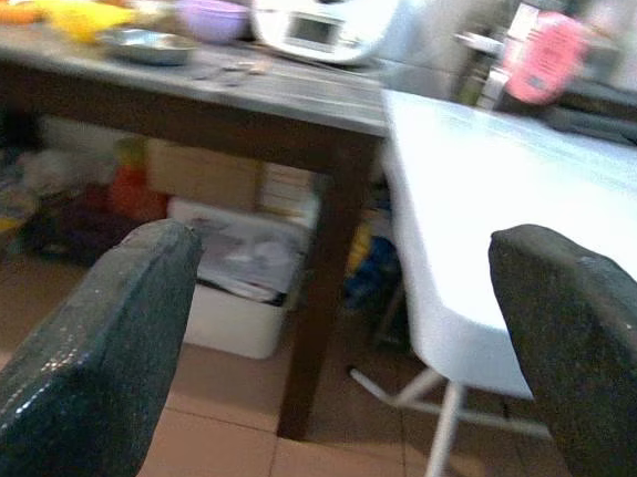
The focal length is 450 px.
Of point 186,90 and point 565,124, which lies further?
point 565,124

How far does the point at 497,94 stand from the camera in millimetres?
880

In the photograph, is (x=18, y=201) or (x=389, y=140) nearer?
(x=389, y=140)

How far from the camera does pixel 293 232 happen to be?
118.3cm

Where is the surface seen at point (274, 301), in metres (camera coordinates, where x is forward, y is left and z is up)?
(1.015, 0.100, -0.142)

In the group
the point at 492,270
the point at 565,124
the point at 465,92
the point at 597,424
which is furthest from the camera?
the point at 465,92

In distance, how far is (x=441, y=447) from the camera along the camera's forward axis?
2.447ft

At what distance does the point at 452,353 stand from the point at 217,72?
609 millimetres

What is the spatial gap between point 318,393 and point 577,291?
3.557 ft

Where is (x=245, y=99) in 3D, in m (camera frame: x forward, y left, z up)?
(0.594, 0.098, 0.188)

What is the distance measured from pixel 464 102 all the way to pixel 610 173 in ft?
1.800

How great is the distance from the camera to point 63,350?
57 mm

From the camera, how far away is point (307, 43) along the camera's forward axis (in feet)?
3.024

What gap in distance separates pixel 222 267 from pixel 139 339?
970mm

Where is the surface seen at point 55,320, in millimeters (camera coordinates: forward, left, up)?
(62, 37, -12)

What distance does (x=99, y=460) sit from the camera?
6.2 cm

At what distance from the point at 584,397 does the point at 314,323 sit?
2.469ft

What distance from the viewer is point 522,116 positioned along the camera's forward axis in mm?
883

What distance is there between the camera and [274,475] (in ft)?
2.927

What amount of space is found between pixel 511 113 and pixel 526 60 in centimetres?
11.5

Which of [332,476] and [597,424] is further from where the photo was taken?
[332,476]

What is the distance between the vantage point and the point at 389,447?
999 millimetres

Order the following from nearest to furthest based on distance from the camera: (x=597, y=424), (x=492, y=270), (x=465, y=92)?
(x=597, y=424) → (x=492, y=270) → (x=465, y=92)
